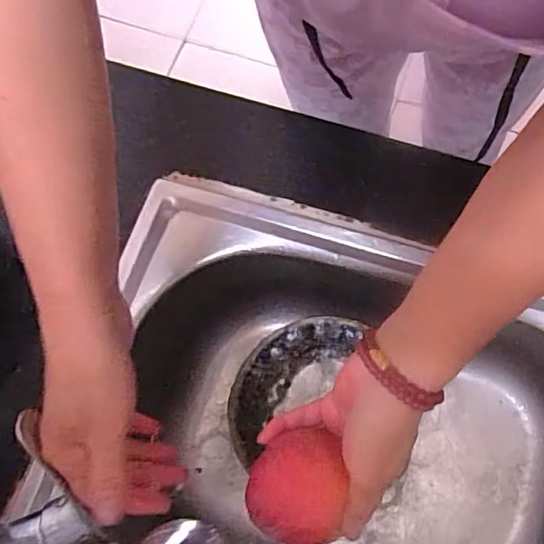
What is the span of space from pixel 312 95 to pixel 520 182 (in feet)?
1.457

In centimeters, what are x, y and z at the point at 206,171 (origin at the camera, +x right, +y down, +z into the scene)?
(-5.9, -9.9, 56.7)

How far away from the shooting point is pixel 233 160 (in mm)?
564

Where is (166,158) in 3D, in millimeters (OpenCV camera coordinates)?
(-96, -110, 562)

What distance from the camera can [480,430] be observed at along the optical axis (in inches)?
22.60

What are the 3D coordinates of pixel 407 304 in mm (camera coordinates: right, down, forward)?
(89, 21, 327)

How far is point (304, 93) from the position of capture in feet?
2.237

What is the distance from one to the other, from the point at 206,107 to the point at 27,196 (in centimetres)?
26.5

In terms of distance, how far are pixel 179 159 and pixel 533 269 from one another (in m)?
0.388

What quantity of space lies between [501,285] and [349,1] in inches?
6.68

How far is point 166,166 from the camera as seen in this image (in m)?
0.562

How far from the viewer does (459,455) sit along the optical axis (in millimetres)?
573

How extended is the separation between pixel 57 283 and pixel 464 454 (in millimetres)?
465

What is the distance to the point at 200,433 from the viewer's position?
606mm

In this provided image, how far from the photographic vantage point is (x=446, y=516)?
1.803ft

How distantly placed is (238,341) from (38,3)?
0.386m

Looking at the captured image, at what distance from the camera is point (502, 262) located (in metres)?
0.277

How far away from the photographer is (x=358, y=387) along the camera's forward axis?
0.330 m
